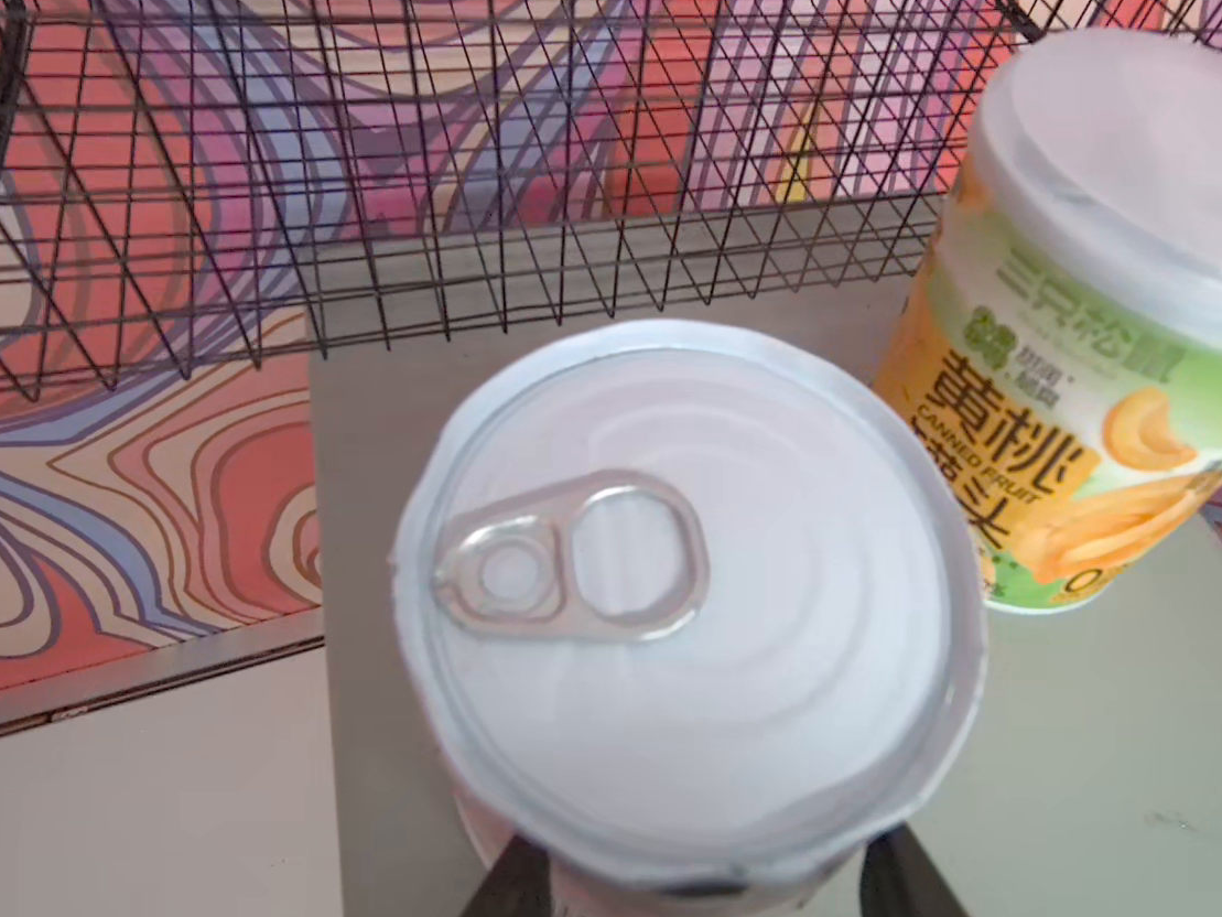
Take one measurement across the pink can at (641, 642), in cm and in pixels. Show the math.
Real size ≈ 7.2 cm
Opposite edges: (428, 722), (965, 523)
Apparent size = √((965 - 428)² + (722 - 523)²) = 573 px
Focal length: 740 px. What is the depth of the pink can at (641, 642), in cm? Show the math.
Distance from the camera = focal length × real size / apparent size = 740 × 7.2 / 573 = 9.3 cm
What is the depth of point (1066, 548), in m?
0.15
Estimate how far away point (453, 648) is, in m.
0.08
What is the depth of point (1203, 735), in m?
0.16
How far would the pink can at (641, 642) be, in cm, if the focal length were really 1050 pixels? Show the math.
Distance from the camera = focal length × real size / apparent size = 1050 × 7.2 / 573 = 13.2 cm
